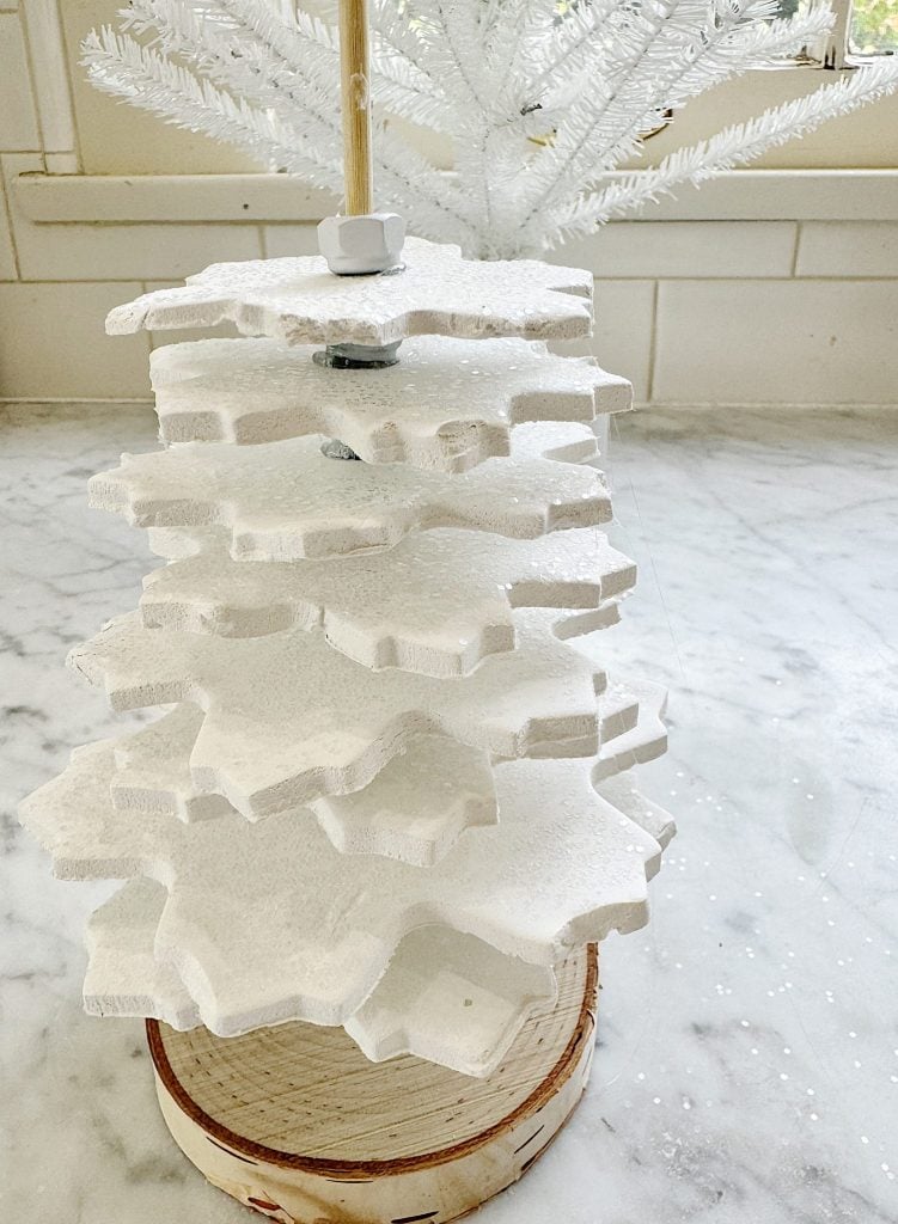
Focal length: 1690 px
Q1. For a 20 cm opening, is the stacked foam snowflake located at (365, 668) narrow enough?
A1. Yes

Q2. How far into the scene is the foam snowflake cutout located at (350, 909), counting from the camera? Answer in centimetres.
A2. 35.7

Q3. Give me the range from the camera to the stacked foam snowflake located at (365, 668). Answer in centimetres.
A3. 35.8

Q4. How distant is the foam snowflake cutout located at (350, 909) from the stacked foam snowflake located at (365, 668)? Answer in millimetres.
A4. 51

